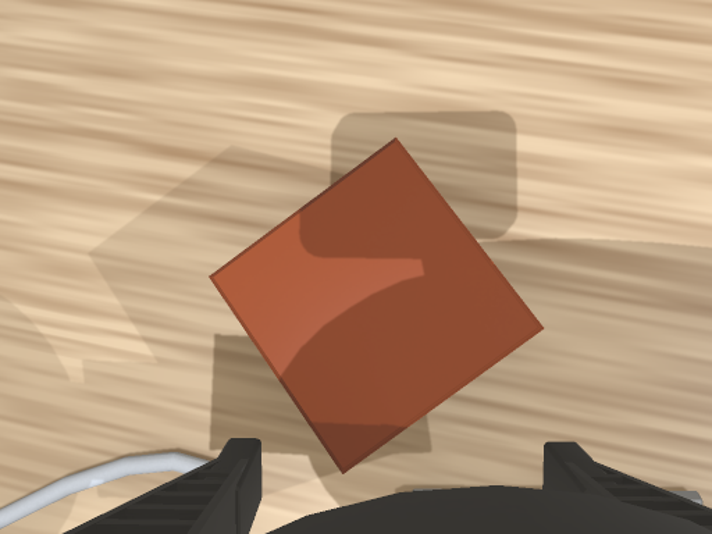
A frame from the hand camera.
Q: Which is the closer of the two, the point at 682,14 or the block near 373,305?
A: block near 373,305
Q: The point at 73,298: less than 20 inches from camera?
A: yes
Q: Which is nearer in depth, the point at 607,360 or the point at 114,98?
A: point at 607,360
Q: What is the depth value of the point at 445,447? (in inches) No need to be exact. Number only.
A: 7
Q: How long would a straight line from the point at 73,298 to the block near 373,305 be? (in inches) No need to be exact. Number only.
A: 5
